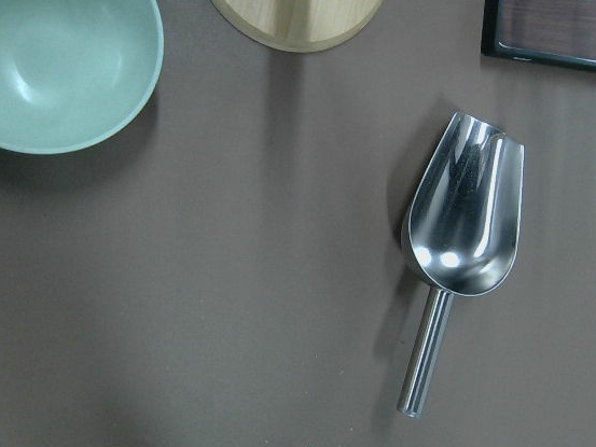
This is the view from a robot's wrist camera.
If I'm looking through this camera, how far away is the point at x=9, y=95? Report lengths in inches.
12.5 inches

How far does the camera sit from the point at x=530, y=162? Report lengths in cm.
42.9 centimetres

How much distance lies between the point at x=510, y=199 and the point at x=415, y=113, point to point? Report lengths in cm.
10.2 centimetres

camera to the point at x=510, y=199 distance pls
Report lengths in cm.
39.2 centimetres

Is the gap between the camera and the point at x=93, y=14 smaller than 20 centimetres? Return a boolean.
false

